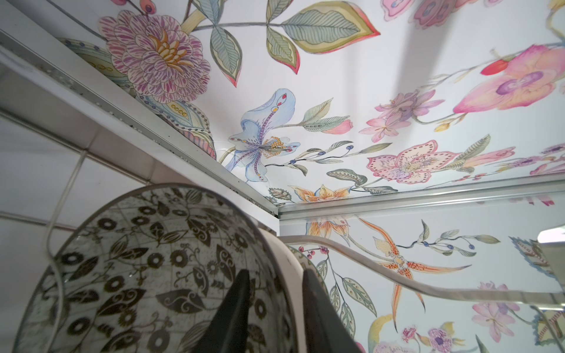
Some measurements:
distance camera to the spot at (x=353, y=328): 450 mm
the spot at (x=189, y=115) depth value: 245 mm
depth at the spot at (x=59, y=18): 143 mm
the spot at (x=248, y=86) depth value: 220 mm
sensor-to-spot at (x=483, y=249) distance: 425 mm
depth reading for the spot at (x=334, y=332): 60 mm
